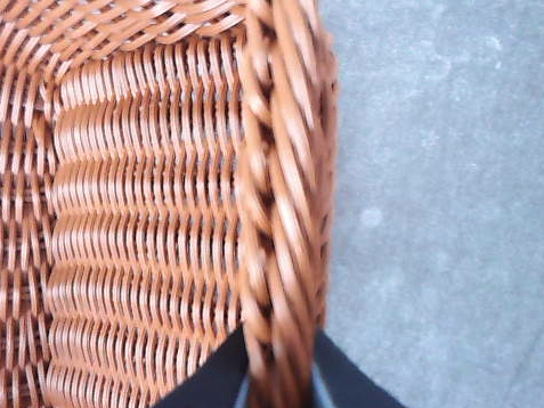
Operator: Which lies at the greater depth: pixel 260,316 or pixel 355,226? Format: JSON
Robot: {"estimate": "pixel 355,226"}
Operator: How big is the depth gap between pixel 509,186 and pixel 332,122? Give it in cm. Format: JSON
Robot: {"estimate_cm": 11.8}
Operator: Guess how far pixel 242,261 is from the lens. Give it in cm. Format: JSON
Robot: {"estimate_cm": 9.9}
